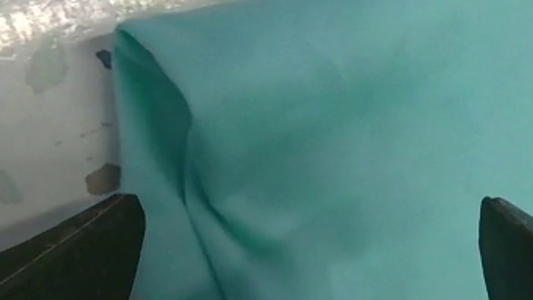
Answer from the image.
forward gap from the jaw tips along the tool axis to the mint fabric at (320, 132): 1.2 inches
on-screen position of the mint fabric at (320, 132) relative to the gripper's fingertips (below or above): above
